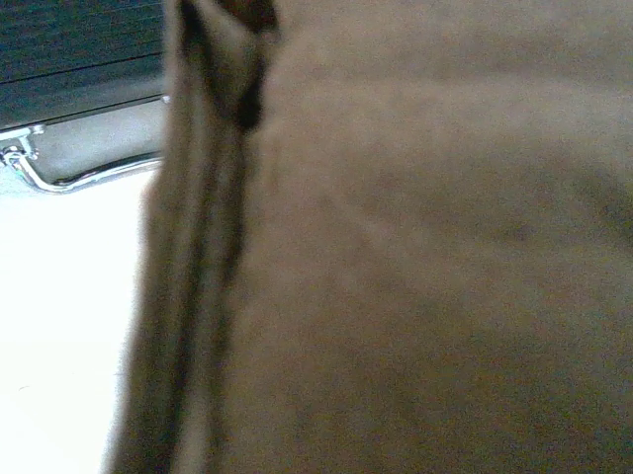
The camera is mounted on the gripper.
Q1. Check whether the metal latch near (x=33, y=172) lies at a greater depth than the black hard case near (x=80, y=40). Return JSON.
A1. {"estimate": true}

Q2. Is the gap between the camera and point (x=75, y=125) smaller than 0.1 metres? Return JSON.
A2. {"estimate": false}

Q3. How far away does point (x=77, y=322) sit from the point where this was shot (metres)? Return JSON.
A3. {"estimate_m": 0.248}

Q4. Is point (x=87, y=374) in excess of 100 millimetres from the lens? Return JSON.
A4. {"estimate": true}

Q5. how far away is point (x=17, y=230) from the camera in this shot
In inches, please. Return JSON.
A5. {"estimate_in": 8.9}

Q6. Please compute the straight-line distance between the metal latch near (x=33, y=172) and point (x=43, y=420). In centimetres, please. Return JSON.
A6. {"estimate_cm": 16.6}

